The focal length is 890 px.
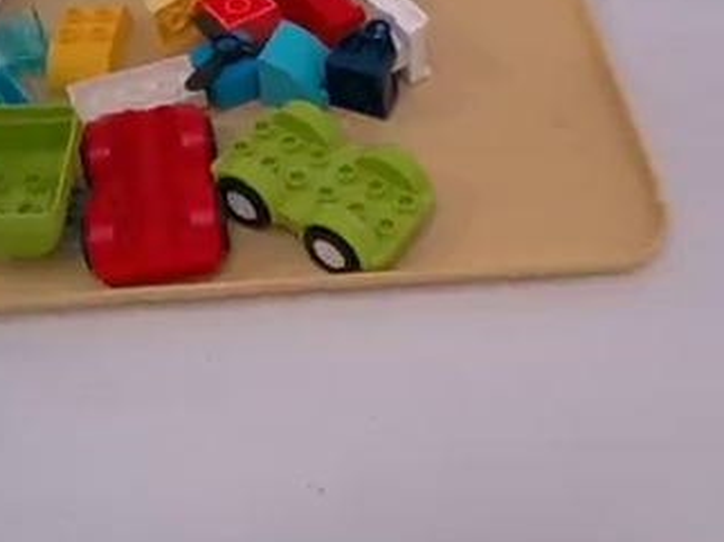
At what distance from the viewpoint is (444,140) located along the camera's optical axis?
44.5cm

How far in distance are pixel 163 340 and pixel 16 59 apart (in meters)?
0.19

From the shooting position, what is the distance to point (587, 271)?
402 millimetres

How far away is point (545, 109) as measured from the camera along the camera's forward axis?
0.46 metres

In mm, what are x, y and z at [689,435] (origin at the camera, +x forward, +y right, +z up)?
(360, 132, -66)

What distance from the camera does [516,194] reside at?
426 millimetres

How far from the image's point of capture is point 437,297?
39.5cm

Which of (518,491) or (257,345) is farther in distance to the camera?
(257,345)

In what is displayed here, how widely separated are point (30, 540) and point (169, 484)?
0.05 m

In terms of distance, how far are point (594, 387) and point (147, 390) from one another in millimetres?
185

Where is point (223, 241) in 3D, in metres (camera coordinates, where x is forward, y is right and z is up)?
(0.390, -0.061, 0.013)

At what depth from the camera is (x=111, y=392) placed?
0.37 m

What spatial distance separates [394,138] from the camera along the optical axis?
444 mm

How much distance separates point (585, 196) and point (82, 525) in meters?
0.27

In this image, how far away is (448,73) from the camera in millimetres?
473

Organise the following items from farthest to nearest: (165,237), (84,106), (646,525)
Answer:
1. (84,106)
2. (165,237)
3. (646,525)

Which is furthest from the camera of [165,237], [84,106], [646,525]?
[84,106]

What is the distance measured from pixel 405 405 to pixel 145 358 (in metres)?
0.11

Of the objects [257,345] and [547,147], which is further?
[547,147]

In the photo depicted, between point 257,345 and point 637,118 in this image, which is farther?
point 637,118

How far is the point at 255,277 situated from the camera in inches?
15.50

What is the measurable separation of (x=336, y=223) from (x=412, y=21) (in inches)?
5.03

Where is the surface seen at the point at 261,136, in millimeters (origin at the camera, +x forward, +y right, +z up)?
(412, -47, 64)
